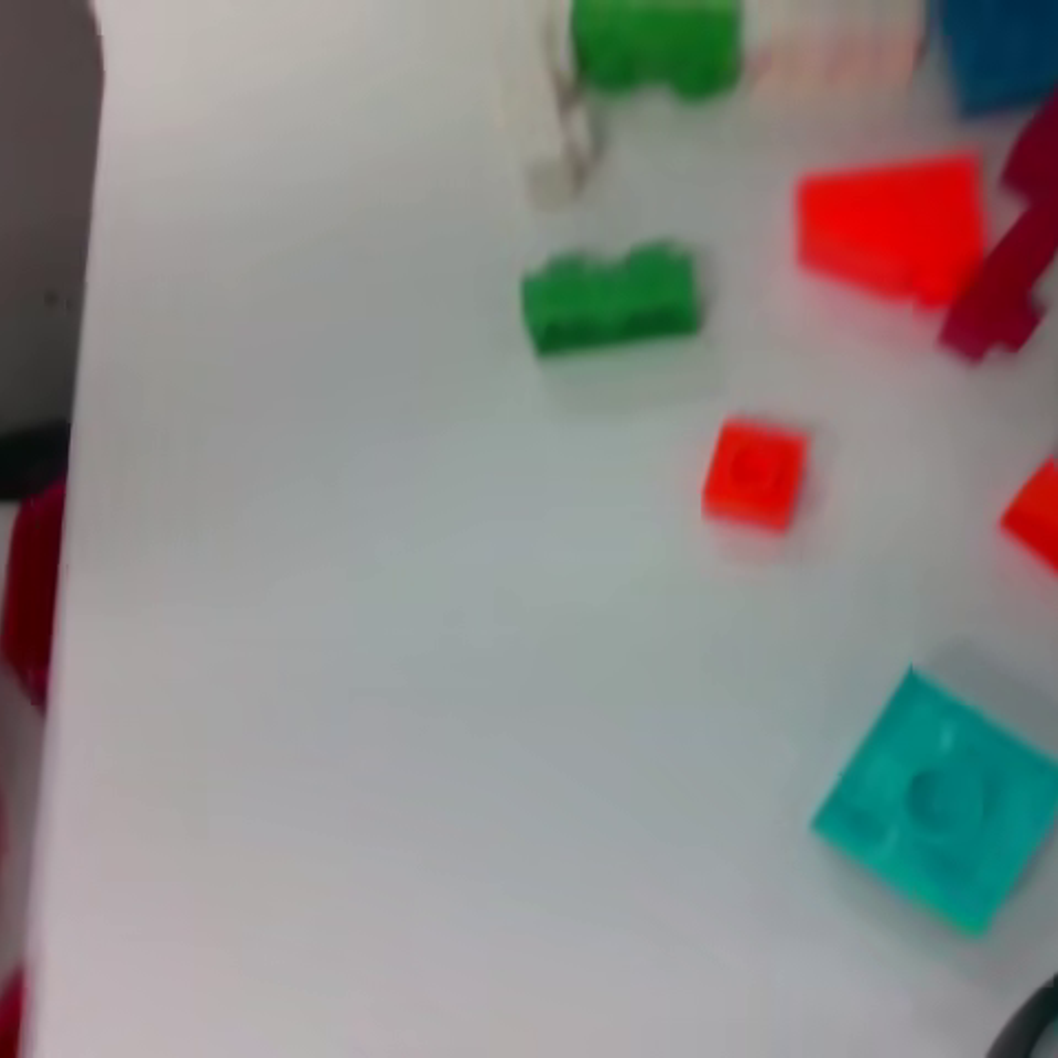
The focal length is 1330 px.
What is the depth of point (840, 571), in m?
0.237
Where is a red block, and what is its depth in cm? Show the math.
Position in the image: (759, 461)
Edge pixels: (743, 522), (767, 425)
Apparent size = √((767 - 743)² + (522 - 425)²) = 100 px
Actual size ≈ 1.8 cm
Distance = focal length × actual size / apparent size = 1330 × 1.8 / 100 = 23.9 cm
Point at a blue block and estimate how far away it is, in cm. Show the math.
Position in the image: (946, 803)
Edge pixels: (857, 749), (1030, 859)
Apparent size = √((1030 - 857)² + (859 - 749)²) = 205 px
Actual size ≈ 3.1 cm
Distance = focal length × actual size / apparent size = 1330 × 3.1 / 205 = 20.1 cm
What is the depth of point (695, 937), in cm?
22.5
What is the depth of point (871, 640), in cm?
23.4
